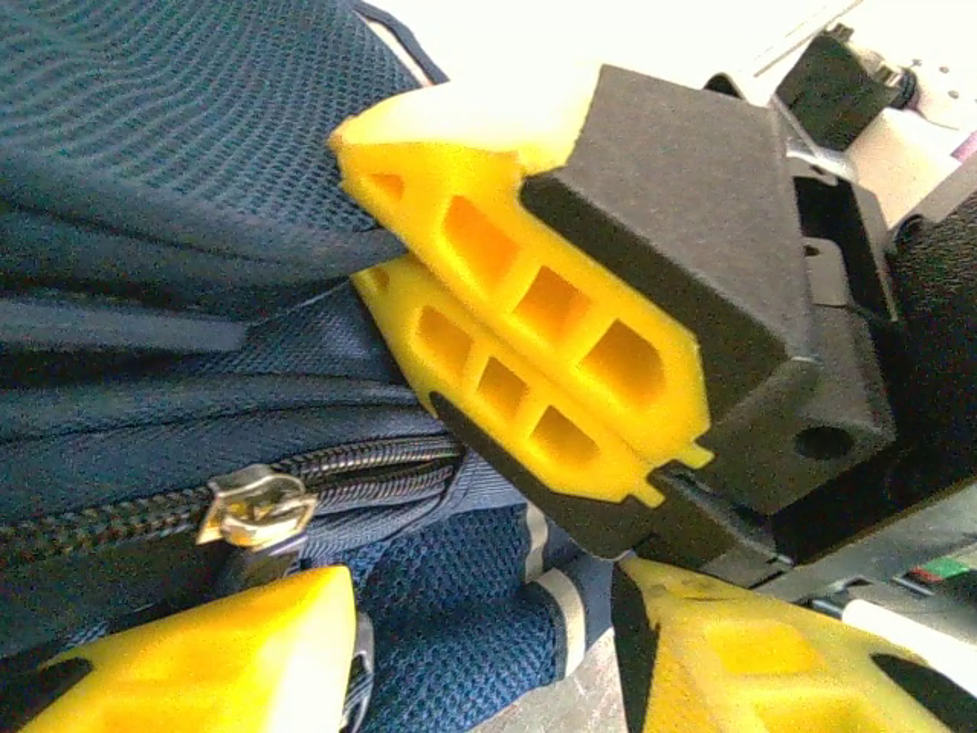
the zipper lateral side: Left.
